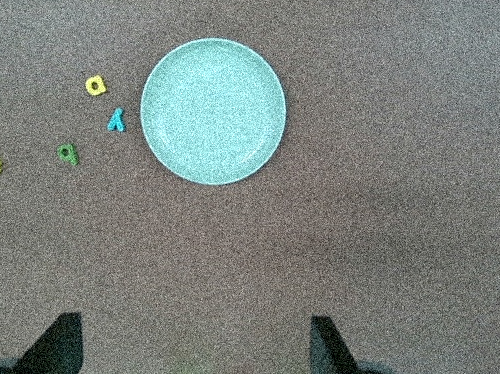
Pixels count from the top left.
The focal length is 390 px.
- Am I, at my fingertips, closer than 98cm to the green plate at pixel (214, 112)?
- Yes.
